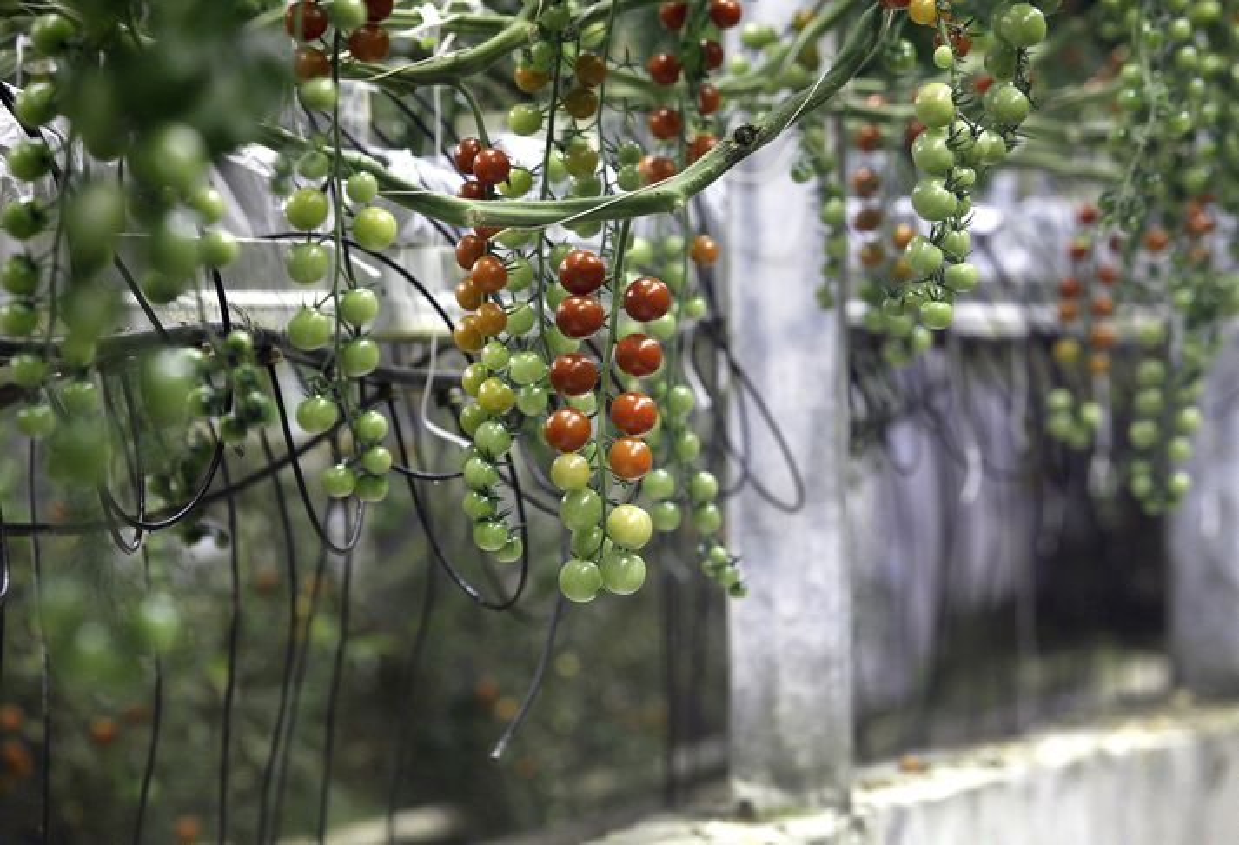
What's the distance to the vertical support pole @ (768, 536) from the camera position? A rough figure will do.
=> 2.1 m
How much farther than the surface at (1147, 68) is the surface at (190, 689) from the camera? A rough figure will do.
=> 0.9 m
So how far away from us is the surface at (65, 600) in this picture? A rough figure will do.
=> 1.2 m
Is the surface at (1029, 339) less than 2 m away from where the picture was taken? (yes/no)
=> no
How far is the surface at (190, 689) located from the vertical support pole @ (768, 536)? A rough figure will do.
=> 1.0 m
